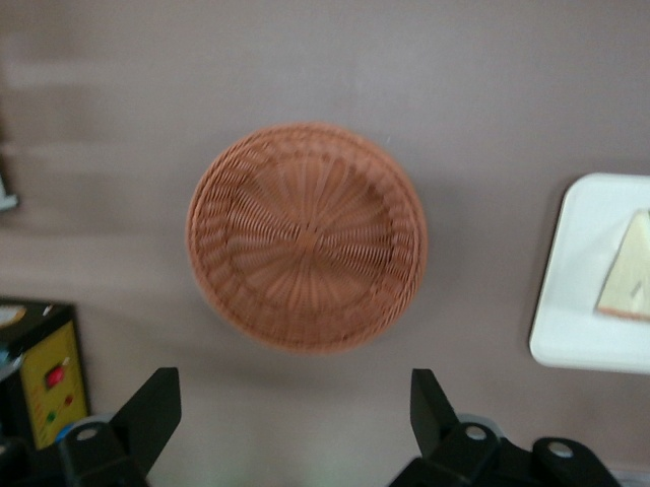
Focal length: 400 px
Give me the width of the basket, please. 29.0 centimeters
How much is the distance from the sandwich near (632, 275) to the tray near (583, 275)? 6.1 centimeters
